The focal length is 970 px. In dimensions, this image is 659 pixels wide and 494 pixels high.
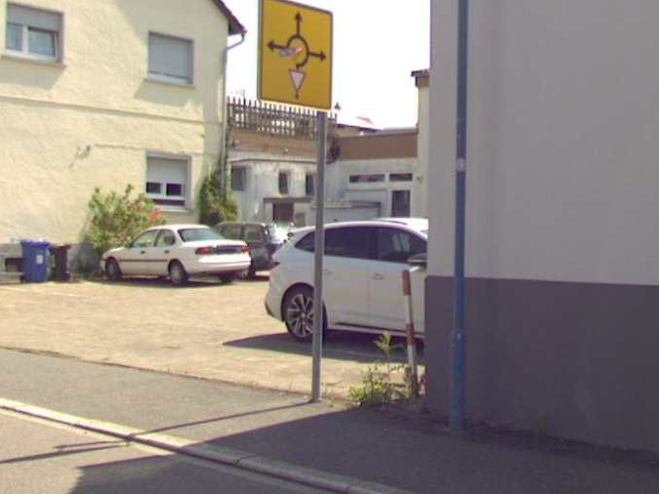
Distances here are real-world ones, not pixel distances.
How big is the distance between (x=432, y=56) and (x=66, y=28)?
20.4 meters

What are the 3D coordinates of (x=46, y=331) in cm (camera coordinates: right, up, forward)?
(-425, -122, 1483)

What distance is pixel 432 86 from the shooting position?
7.81 metres

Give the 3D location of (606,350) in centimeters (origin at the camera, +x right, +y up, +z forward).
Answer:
(191, -70, 669)

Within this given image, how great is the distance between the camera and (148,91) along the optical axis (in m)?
28.0

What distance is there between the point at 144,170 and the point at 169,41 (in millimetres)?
3858

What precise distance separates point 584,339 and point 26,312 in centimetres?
1317

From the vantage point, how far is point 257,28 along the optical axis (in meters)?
7.50

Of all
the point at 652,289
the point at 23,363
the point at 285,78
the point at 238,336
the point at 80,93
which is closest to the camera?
the point at 652,289

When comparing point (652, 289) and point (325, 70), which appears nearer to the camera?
point (652, 289)

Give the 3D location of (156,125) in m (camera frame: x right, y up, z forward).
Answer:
(-4.98, 3.43, 28.17)

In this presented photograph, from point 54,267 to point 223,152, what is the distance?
22.3 feet

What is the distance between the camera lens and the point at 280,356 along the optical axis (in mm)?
11832

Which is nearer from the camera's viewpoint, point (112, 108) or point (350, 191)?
point (112, 108)

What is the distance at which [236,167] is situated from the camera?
31.0m

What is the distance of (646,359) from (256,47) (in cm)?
362

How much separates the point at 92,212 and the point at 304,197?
7988 mm

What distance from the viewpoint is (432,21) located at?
7829mm

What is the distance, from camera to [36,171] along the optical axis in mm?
25587

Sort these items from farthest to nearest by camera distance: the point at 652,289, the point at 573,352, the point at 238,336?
the point at 238,336 → the point at 573,352 → the point at 652,289

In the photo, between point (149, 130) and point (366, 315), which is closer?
point (366, 315)

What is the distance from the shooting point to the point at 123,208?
25.8 meters

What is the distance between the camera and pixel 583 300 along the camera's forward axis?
6819 millimetres
